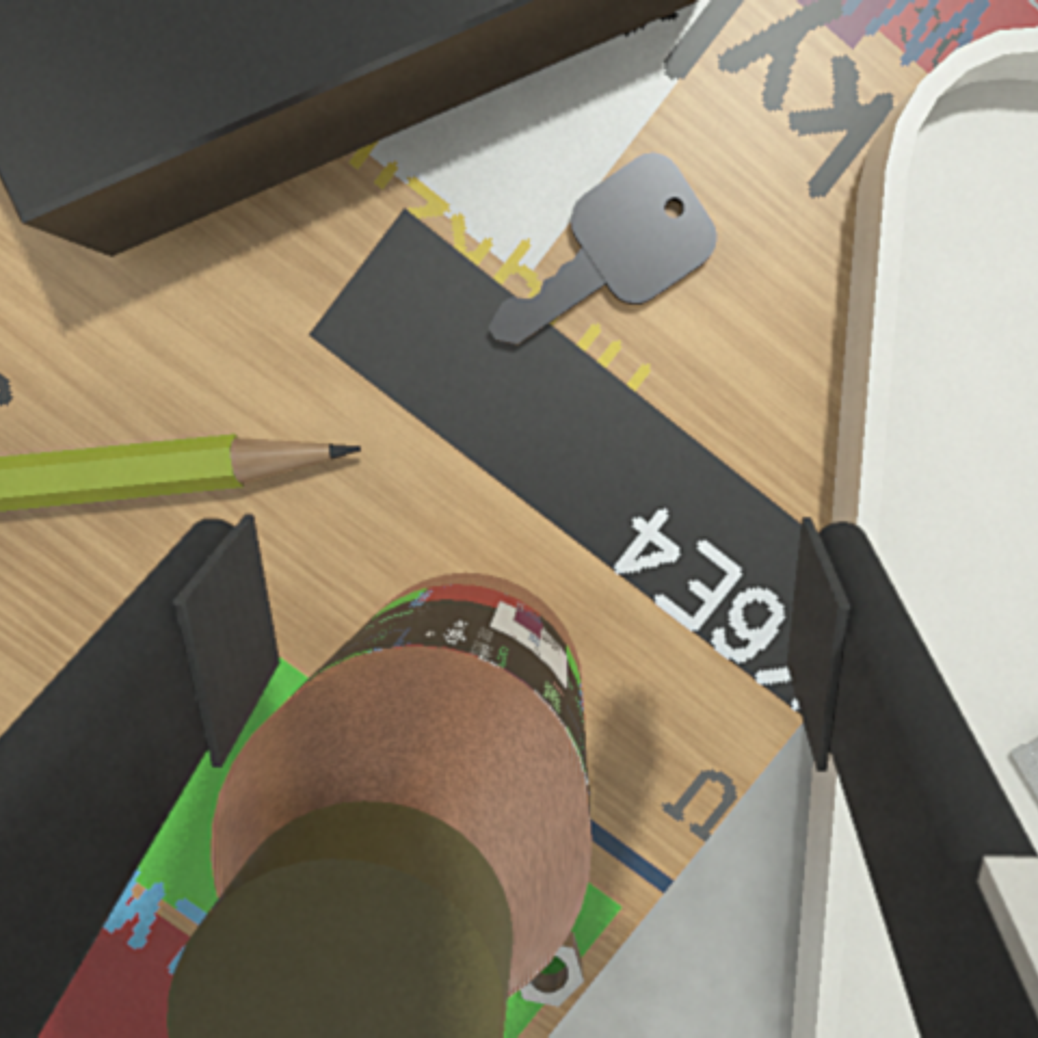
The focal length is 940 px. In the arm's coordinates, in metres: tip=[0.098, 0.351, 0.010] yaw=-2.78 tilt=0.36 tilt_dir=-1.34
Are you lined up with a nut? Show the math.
Nut: at (561, 980)
Going straight down, the gripper lands at: (544, 529)
Gap right in the picture ≈ 0.004 m
Gap up in the picture ≈ -0.094 m
Picture right, in the arm's axes = (cos(yaw), sin(yaw)) = (cos(-2.78), sin(-2.78)) = (-0.935, -0.354)
Picture up, in the arm's axes = (-sin(yaw), cos(yaw)) = (0.354, -0.935)
Move = gap right × picture right + gap up × picture up = 0.004 × (-0.935, -0.354) + (-0.094) × (0.354, -0.935) = (-0.037, 0.086) m
New position = tip + move = (0.098, 0.351) + (-0.037, 0.086) = (0.061, 0.437) m
Distance to move = √((-0.037)² + 0.086²) = 0.094 m
Lined up (within 0.02 m)? 0.094 ≥ 0.02, so no
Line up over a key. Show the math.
Key: at (619, 245)
Going straight down, the gripper lands at: (544, 529)
Gap right in the picture ≈ 0.015 m
Gap up in the picture ≈ 0.056 m
Picture right, in the arm's axes = (cos(yaw), sin(yaw)) = (cos(-2.78), sin(-2.78)) = (-0.935, -0.354)
Picture up, in the arm's axes = (-sin(yaw), cos(yaw)) = (0.354, -0.935)
Move = gap right × picture right + gap up × picture up = 0.015 × (-0.935, -0.354) + 0.056 × (0.354, -0.935) = (0.006, -0.058) m
New position = tip + move = (0.098, 0.351) + (0.006, -0.058) = (0.104, 0.293) m
Distance to move = √(0.006² + (-0.058)²) = 0.058 m
Already lined up (within 0.02 m)? 0.058 ≥ 0.02, so no
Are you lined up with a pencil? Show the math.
Pencil: at (109, 472)
Going straight down, the gripper lands at: (544, 529)
Gap right in the picture ≈ -0.081 m
Gap up in the picture ≈ 0.012 m
Picture right, in the arm's axes = (cos(yaw), sin(yaw)) = (cos(-2.78), sin(-2.78)) = (-0.935, -0.354)
Picture up, in the arm's axes = (-sin(yaw), cos(yaw)) = (0.354, -0.935)
Move = gap right × picture right + gap up × picture up = -0.081 × (-0.935, -0.354) + 0.012 × (0.354, -0.935) = (0.080, 0.017) m
New position = tip + move = (0.098, 0.351) + (0.080, 0.017) = (0.178, 0.368) m
Distance to move = √(0.080² + 0.017²) = 0.082 m
Lined up (within 0.02 m)? 0.082 ≥ 0.02, so no
